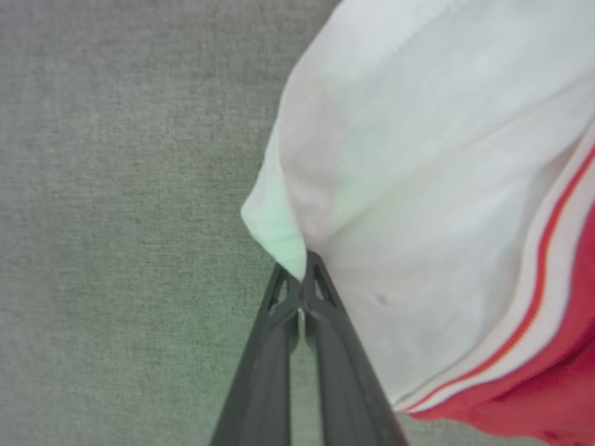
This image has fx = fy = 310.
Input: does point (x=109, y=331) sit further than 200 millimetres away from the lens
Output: No
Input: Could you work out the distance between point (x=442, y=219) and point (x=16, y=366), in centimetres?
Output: 18.9 centimetres
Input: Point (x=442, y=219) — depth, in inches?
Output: 3.9 inches
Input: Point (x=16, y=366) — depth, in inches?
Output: 5.2 inches
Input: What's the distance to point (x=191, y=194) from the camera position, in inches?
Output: 4.2 inches
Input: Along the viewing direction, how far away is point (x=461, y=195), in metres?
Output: 0.097 metres
